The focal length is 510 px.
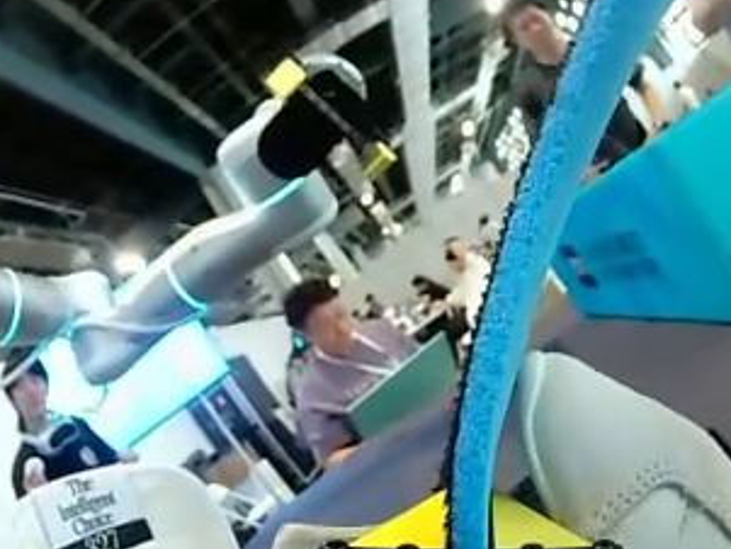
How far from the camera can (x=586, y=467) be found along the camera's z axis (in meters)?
0.097

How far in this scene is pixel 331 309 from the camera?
74.12 inches

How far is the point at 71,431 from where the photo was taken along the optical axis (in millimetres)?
1635

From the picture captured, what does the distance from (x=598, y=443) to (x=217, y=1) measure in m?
5.981

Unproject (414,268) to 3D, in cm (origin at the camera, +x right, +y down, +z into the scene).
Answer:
(64.6, -8.2, 681.5)

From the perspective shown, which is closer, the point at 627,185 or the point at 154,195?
the point at 627,185

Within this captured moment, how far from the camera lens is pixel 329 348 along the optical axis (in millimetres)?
1881

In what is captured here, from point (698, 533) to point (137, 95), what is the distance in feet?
20.736

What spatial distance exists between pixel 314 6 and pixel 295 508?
6104 millimetres

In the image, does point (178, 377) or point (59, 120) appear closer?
point (178, 377)

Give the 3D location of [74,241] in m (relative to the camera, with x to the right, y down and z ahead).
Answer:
(-3.931, -0.484, 6.035)

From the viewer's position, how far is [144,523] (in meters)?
0.149

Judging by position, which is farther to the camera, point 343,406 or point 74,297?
point 343,406

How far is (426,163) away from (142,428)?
20.190ft

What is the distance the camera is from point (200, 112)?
604.9 cm

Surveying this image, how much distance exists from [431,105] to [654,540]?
25.615 feet

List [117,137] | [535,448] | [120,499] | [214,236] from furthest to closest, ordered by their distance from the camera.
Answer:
[117,137] → [214,236] → [120,499] → [535,448]

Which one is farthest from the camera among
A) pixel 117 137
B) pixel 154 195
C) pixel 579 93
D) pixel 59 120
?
pixel 154 195

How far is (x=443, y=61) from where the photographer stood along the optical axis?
7.018m

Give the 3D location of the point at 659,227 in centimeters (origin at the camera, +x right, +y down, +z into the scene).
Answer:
(20.4, -3.6, 31.6)

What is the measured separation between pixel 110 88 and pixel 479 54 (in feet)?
16.841

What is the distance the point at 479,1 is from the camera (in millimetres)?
6235

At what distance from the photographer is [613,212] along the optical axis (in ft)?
1.217
